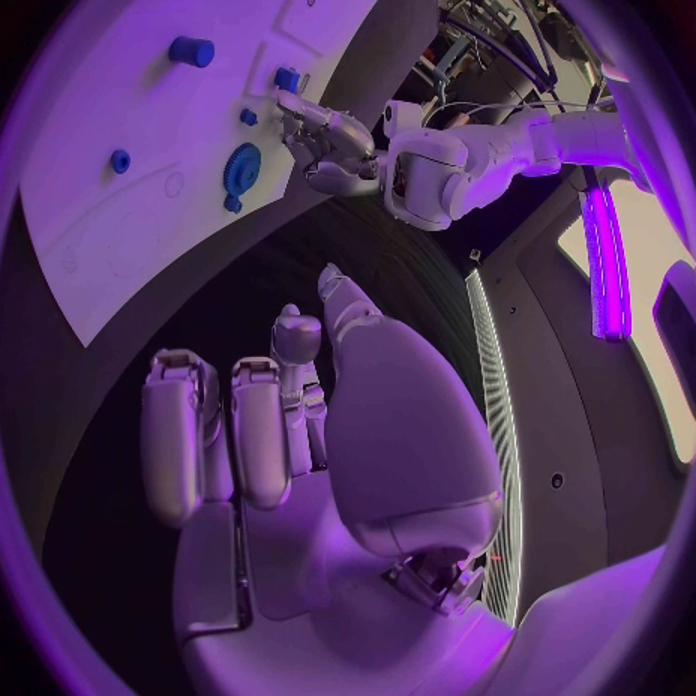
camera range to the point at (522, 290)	1745 mm.
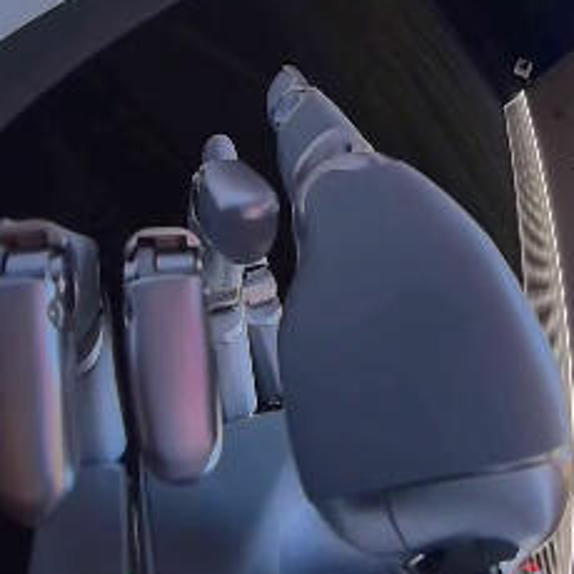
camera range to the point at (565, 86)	1971 mm.
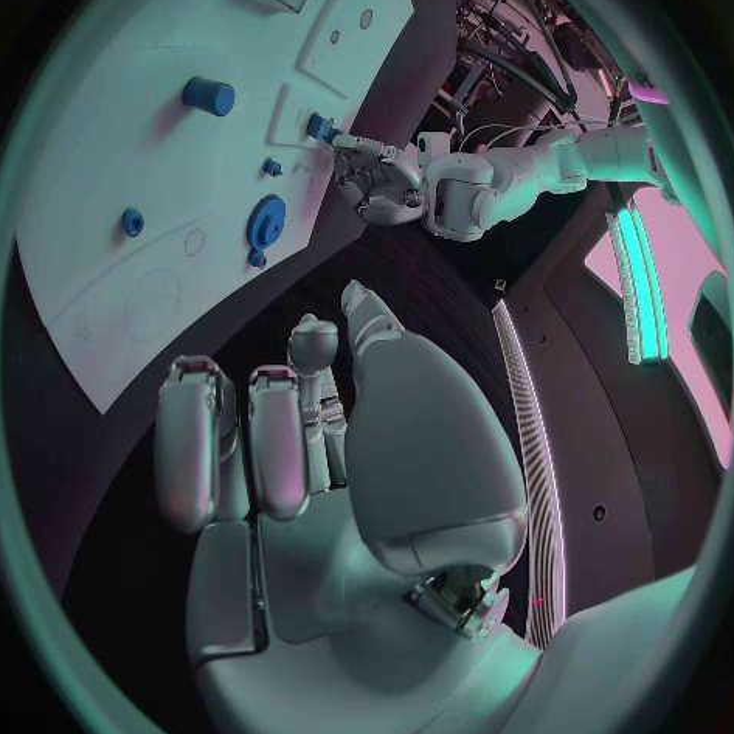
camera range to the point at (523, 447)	1401 mm.
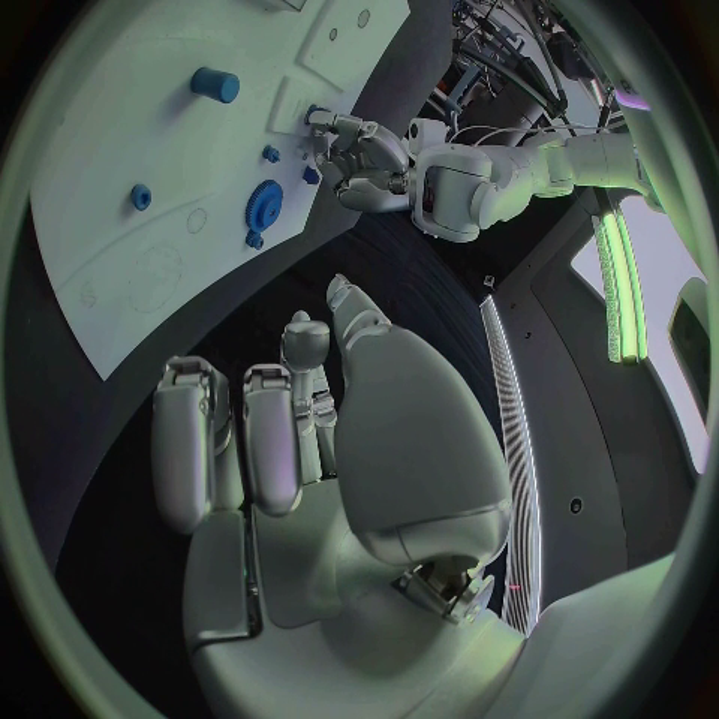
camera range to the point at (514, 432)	1345 mm.
